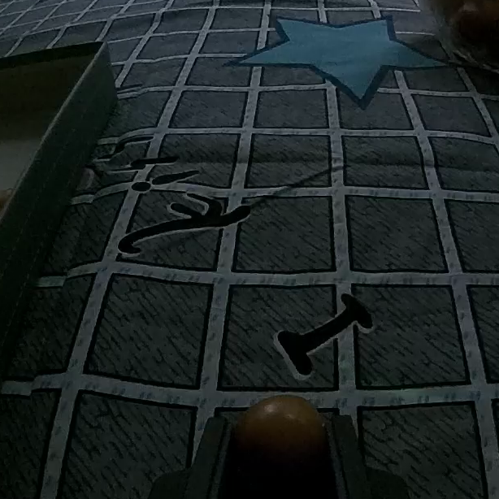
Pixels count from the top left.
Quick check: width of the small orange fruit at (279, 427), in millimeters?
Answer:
I'd put it at 21 millimeters.
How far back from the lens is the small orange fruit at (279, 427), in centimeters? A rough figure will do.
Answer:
The small orange fruit at (279, 427) sits about 11 centimeters away.
